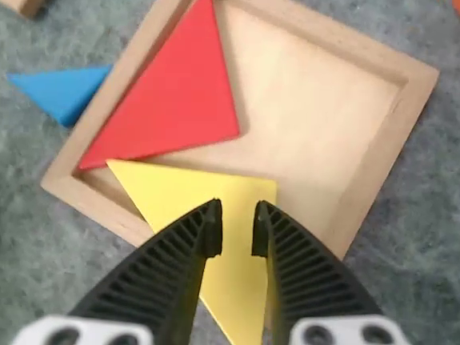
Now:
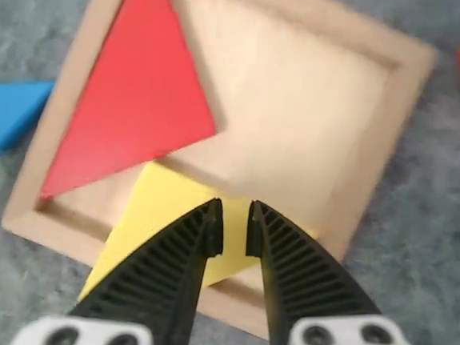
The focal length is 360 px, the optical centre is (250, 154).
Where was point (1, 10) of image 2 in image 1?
[67, 18]
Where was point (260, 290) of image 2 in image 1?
hidden
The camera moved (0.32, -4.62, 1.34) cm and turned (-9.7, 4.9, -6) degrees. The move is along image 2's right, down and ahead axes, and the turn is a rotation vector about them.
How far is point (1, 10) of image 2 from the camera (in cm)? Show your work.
Match in image 1: (67, 18)
Lens distortion: small
With the camera's turn undone = (67, 18) rotated by (9.7, -4.9, 6) degrees = (28, -90)
Shift in y = -90 - 10 = -100 px
Pixels from centre = -90 - 154 = -244 px
Depth = (focal length * move down - pixels from centre * move ahead) / shift = (360 * (-4.62) - (-244) * 1.34) / (-100) = (-1663.2 - (-326.96)) / (-100) = -1336.24 / (-100) = 13.4 cm
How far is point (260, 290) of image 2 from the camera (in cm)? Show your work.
Match in image 1: hidden, so can't triangulate
Estimated depth ~ 14.2 cm
